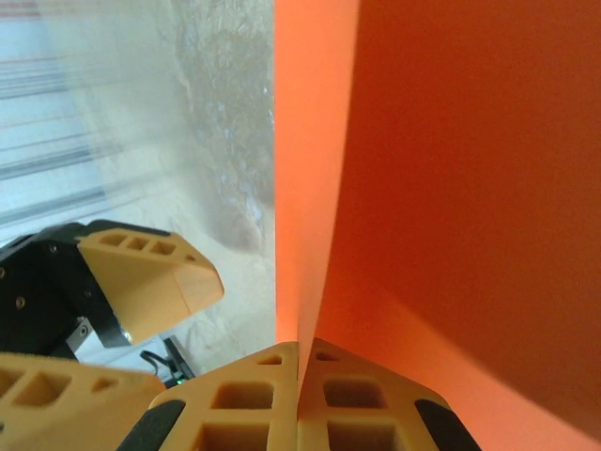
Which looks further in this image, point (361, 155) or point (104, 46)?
point (104, 46)

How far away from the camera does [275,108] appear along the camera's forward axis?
11.5 cm

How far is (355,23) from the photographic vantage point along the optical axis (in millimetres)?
73

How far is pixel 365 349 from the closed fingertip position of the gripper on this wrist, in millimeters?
24

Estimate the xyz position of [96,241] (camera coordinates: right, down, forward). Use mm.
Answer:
(-90, 8, 164)

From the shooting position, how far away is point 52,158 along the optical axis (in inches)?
23.48

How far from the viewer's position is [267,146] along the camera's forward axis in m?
0.13

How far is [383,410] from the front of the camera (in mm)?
61

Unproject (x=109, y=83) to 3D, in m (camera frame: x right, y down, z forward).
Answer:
(-0.155, -0.115, 0.301)

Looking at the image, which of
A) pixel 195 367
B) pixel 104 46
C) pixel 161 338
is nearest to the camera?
pixel 104 46

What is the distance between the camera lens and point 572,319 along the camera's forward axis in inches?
2.50

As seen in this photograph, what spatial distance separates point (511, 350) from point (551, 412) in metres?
0.01

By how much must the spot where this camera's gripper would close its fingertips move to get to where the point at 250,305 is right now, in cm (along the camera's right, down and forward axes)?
(-2.7, 1.2, 11.1)

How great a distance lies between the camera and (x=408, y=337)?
95mm

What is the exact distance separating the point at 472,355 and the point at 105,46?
0.31 meters

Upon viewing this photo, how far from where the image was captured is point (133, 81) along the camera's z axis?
0.789 feet

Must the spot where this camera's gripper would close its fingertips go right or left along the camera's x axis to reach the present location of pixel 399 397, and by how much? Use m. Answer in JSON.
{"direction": "right", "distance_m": 0.017}

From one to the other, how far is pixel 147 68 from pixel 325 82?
16.1cm

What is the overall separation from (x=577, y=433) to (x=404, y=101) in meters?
0.07

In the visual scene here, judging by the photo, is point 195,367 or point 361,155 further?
point 195,367

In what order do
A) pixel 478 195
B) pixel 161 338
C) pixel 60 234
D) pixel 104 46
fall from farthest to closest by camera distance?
pixel 161 338, pixel 104 46, pixel 60 234, pixel 478 195

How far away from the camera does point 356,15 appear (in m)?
0.07

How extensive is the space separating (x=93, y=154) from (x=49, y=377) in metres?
0.56

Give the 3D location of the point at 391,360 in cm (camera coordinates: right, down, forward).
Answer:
(2.6, 3.8, 10.3)

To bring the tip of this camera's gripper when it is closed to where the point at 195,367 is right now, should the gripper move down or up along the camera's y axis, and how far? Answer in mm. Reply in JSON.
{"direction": "down", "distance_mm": 149}

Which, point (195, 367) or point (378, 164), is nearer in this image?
point (378, 164)

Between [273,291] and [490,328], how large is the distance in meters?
0.11
